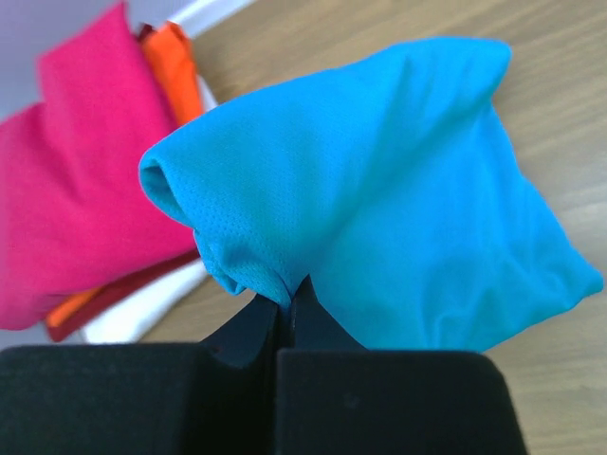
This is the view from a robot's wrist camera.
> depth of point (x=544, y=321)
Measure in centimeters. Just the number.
24.1
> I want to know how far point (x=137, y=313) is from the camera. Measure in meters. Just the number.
0.343
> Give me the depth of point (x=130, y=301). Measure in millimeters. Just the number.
342
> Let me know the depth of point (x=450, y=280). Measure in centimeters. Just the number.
22.2
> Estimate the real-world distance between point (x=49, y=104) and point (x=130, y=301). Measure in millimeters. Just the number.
188
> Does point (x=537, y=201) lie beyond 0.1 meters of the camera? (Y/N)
Y
